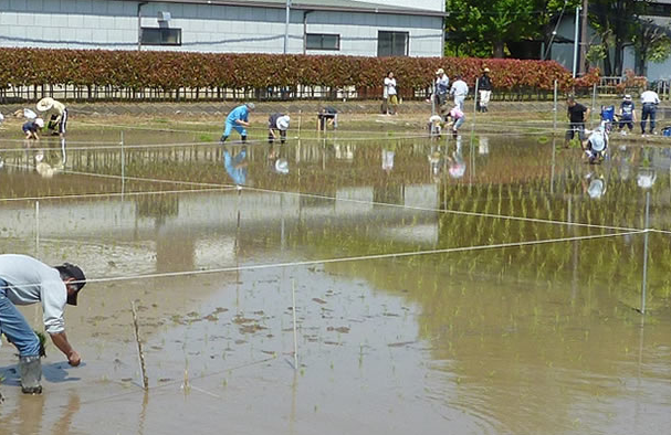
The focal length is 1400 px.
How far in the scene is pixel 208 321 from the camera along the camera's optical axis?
1317 centimetres

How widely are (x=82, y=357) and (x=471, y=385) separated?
3166 mm

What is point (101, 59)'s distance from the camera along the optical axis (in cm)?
4867

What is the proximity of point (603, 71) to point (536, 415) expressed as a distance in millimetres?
70934

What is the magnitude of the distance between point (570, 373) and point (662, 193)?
16.9m

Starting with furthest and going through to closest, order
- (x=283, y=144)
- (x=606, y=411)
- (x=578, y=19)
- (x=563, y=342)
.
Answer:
(x=578, y=19) → (x=283, y=144) → (x=563, y=342) → (x=606, y=411)

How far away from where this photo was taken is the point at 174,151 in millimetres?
36732

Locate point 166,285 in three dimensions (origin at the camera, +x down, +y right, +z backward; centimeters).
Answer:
(73, -182, -1503)

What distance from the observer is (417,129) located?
166ft

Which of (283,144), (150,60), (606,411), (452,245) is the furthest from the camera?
(150,60)

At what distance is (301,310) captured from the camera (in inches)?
551

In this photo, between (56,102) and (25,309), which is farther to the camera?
(56,102)

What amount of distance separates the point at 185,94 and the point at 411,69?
422 inches

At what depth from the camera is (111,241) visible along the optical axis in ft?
60.6

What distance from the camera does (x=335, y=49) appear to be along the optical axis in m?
59.2

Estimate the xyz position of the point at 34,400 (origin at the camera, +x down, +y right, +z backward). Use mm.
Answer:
(1334, -2189, -10020)

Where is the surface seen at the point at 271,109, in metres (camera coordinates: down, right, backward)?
(-3.94, -2.37, -51.76)

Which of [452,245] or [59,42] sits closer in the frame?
[452,245]

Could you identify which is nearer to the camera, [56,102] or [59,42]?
[56,102]

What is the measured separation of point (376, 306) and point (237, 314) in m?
1.54

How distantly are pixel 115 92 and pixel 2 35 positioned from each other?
450 centimetres

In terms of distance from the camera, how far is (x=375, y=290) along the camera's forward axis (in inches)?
601

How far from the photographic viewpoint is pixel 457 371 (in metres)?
11.6
